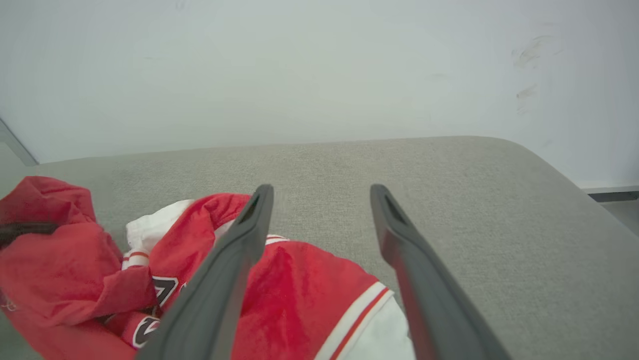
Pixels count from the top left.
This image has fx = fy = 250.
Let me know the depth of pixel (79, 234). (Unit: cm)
about 19.9 centimetres

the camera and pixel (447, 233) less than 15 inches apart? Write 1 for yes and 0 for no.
1

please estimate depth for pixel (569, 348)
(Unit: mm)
about 170 millimetres

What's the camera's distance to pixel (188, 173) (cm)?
about 39.5 centimetres

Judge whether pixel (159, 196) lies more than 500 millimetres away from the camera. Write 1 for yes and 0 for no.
0

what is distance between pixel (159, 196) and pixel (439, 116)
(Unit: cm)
about 60.6 centimetres

